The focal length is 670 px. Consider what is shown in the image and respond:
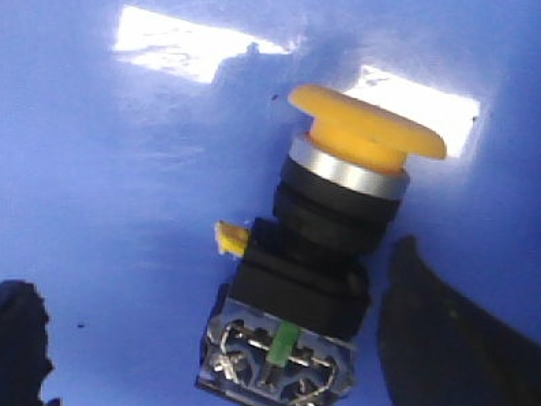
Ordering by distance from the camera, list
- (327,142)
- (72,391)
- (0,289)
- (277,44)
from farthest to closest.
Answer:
(72,391)
(277,44)
(327,142)
(0,289)

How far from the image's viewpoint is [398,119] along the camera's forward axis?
6.15 inches

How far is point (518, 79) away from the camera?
176 millimetres

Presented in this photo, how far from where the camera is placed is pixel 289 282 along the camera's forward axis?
160mm

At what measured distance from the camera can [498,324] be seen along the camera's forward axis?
0.098m

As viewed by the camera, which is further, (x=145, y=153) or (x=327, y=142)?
(x=145, y=153)

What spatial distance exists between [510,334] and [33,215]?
140 millimetres

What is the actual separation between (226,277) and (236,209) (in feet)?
0.065

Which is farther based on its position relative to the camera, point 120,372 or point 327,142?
point 120,372

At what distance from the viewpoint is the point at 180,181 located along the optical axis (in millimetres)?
188

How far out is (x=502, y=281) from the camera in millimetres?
186

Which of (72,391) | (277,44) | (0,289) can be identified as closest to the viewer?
(0,289)

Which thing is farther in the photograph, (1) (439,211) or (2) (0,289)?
(1) (439,211)

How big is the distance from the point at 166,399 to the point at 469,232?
0.098 meters

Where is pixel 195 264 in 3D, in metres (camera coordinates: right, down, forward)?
(-0.021, 0.018, 0.191)

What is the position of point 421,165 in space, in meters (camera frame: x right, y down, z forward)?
(0.040, -0.010, 0.182)

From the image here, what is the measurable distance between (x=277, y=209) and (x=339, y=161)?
21 millimetres

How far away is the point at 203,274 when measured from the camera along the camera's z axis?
0.192m

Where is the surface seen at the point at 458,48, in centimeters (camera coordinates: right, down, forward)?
(4.8, -4.0, 17.6)

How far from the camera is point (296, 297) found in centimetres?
16.1

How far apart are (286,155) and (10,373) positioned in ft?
0.285

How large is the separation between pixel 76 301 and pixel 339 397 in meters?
0.081

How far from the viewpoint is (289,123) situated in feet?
0.600
